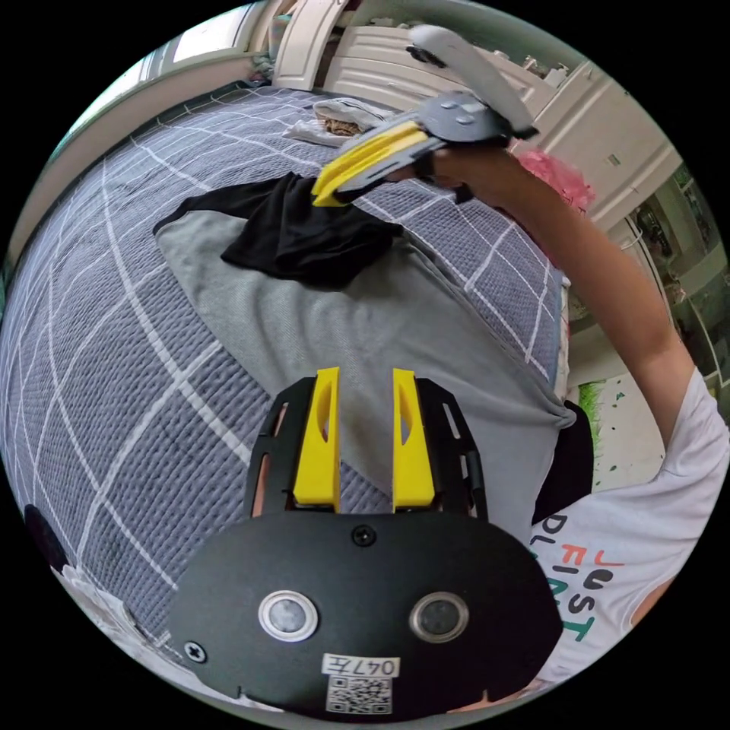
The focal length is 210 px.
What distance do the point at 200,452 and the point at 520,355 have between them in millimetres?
457

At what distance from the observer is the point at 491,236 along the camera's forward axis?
0.394 metres

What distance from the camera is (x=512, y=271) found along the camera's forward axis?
0.379m

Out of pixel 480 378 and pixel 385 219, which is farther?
pixel 385 219

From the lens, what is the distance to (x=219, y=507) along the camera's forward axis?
14.0cm

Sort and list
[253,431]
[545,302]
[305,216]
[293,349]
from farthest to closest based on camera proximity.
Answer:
[545,302] > [305,216] > [293,349] > [253,431]

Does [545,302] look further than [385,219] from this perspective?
Yes

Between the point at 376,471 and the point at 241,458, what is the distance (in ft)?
0.412

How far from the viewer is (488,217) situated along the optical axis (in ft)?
1.367

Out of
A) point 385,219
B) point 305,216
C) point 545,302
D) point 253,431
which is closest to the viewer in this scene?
point 253,431

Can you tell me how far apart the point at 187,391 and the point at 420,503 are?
21.6cm

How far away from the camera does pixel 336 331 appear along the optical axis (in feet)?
0.727

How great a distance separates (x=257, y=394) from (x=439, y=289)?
260 mm

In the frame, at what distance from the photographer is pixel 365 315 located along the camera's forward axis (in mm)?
236

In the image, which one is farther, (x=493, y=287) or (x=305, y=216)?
(x=493, y=287)

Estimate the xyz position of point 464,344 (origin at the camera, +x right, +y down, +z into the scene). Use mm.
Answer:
(125, -35, 259)

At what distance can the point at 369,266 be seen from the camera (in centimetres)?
25.9

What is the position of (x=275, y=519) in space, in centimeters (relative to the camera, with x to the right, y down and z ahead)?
(-2.6, 4.1, 4.8)

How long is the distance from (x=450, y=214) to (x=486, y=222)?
0.461 ft

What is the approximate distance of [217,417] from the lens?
0.164m

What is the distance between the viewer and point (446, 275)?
0.296 meters

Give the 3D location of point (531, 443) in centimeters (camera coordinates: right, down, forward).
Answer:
(24.9, 11.0, 25.6)

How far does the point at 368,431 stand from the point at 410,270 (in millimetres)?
218
